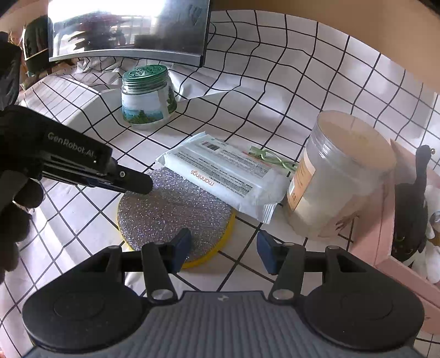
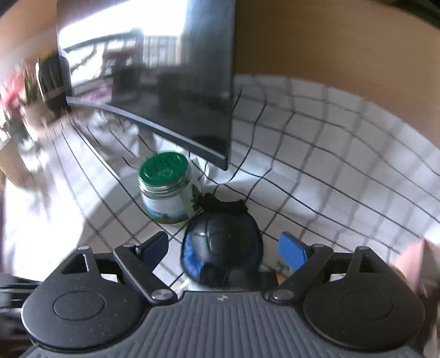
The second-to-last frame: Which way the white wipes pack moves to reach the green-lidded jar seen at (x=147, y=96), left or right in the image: left.
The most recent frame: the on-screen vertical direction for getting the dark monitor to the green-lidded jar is down
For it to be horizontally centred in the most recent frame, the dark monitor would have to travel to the right.
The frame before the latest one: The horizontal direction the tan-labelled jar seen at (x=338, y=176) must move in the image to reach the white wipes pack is left.
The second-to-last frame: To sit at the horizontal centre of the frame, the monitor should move right.
